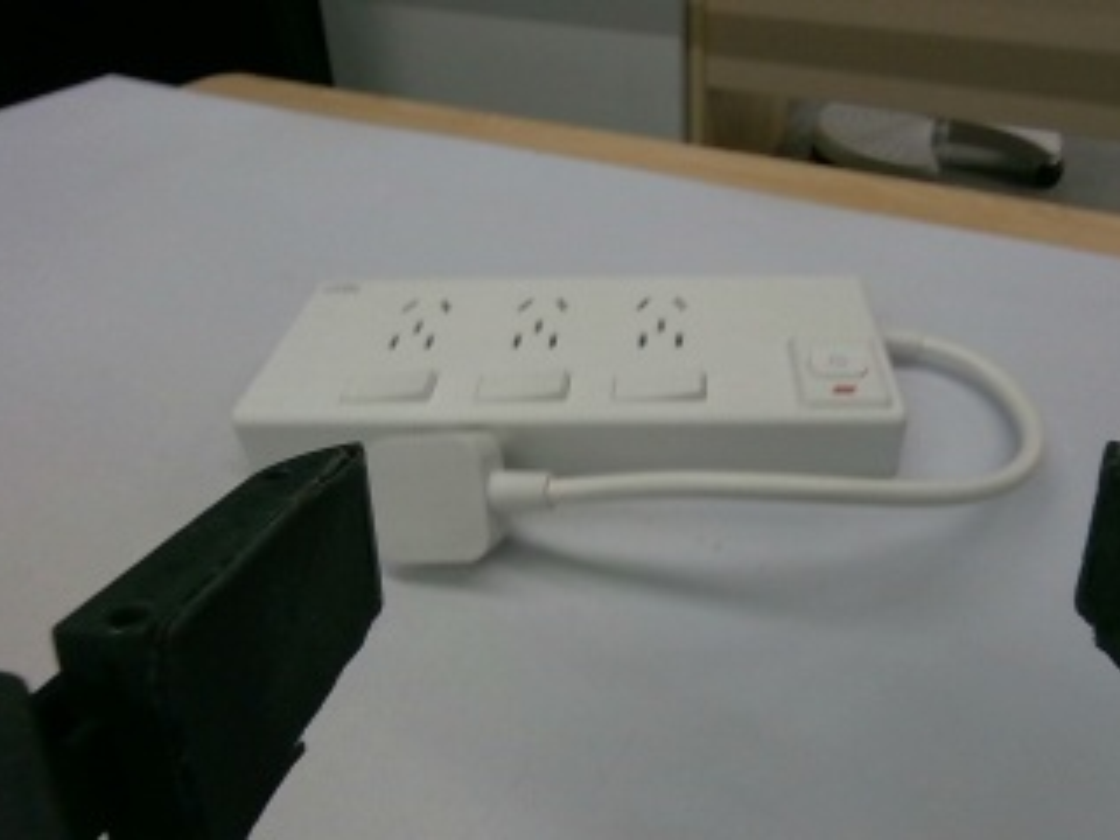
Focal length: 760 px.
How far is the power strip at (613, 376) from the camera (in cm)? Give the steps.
Actual span: about 20.9 cm
Opposite edges: (260, 376), (890, 376)
Span in the image = 890 - 260 = 630 px
Depth = focal length * actual span / span in the image = 760 * 20.9 / 630 = 25.2 cm
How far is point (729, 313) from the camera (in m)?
0.28
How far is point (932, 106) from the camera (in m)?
1.34
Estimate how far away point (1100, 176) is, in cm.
187.6
